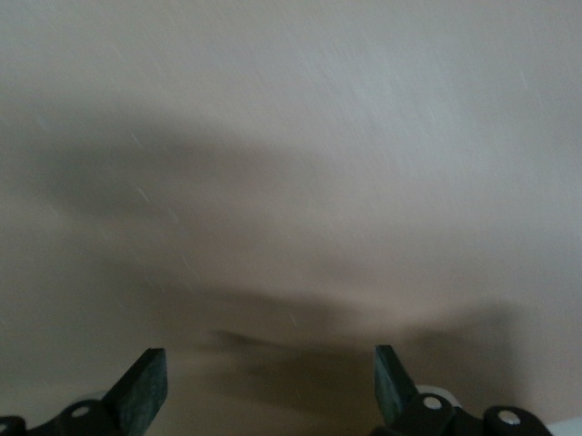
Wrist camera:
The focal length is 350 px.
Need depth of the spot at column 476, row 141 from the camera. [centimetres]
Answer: 16 cm
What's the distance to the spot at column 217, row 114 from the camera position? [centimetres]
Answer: 15 cm
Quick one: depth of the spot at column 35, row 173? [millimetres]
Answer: 150 mm
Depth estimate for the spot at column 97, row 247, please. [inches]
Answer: 6 in
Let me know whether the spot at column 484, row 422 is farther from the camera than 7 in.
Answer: No
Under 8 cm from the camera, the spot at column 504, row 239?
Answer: No
